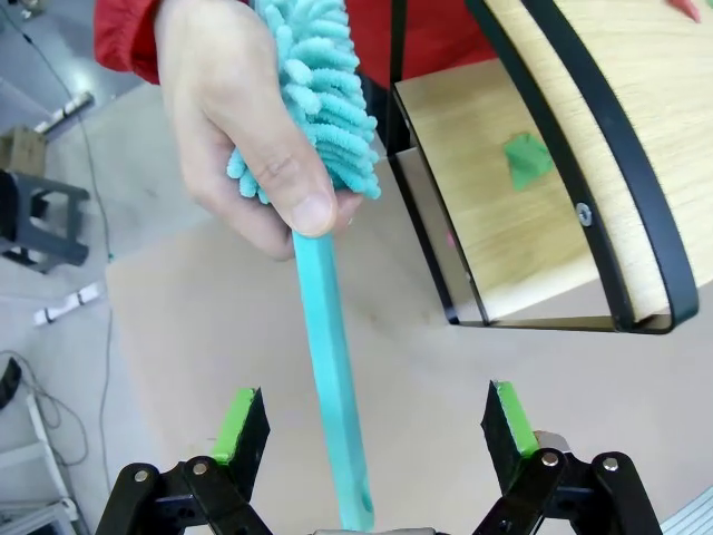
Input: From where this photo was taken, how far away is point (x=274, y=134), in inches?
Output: around 5.0 inches
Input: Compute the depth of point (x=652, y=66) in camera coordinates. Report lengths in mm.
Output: around 105 millimeters
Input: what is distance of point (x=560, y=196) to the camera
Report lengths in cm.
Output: around 28.1 centimeters
